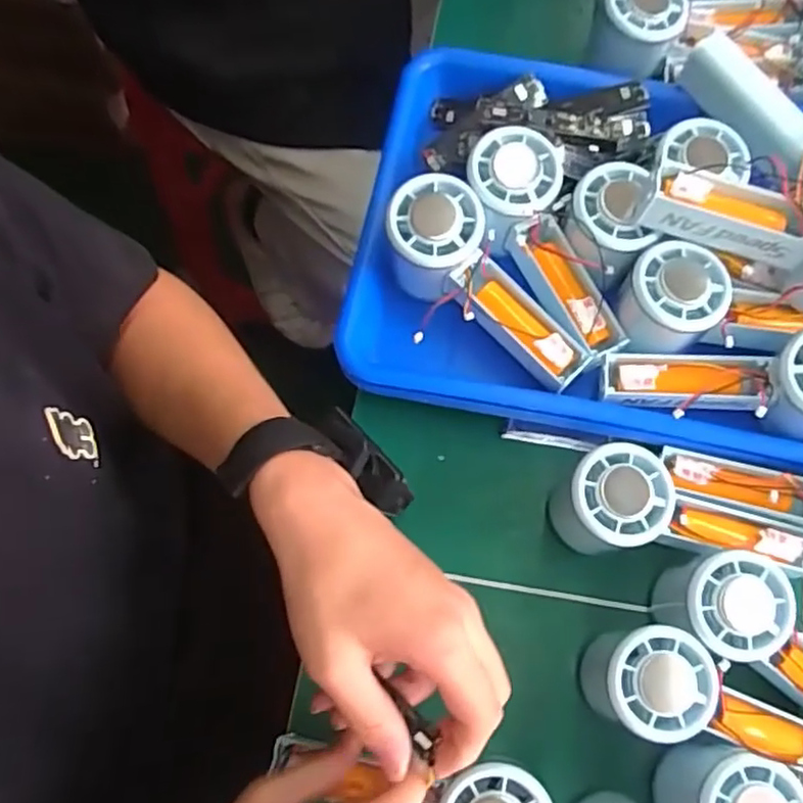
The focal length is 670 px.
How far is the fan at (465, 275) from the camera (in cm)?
41.9
